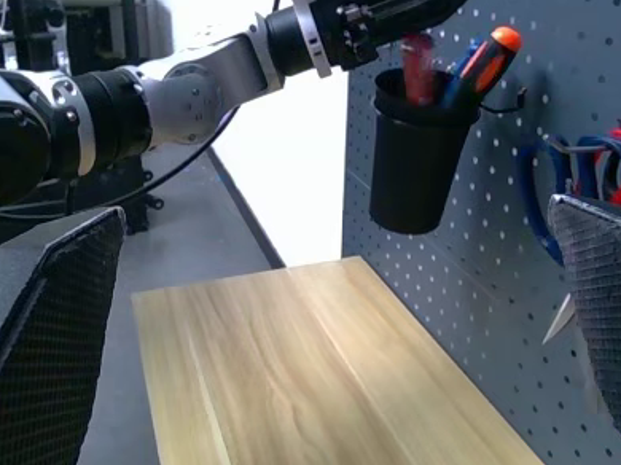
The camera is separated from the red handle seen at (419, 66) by 43.4 cm.
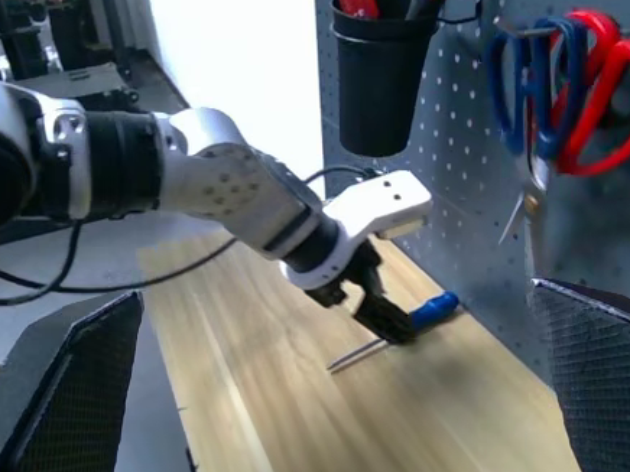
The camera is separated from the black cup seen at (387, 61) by 44.2 cm.
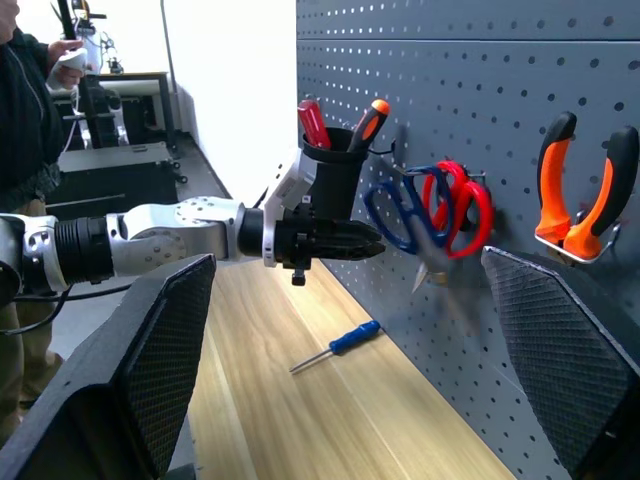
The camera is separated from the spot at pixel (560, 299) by 7.3 cm.
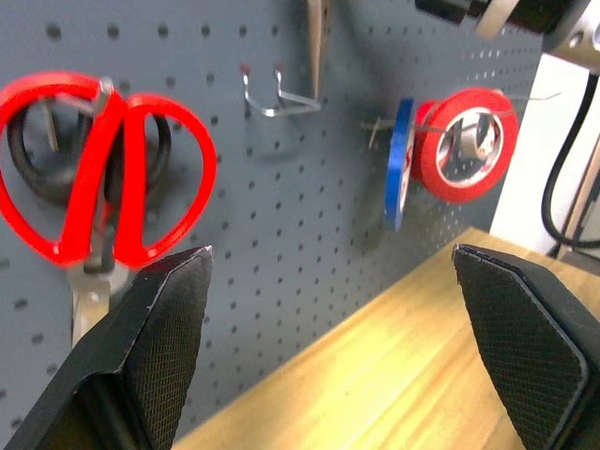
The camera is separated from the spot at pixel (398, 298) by 46.4 cm.
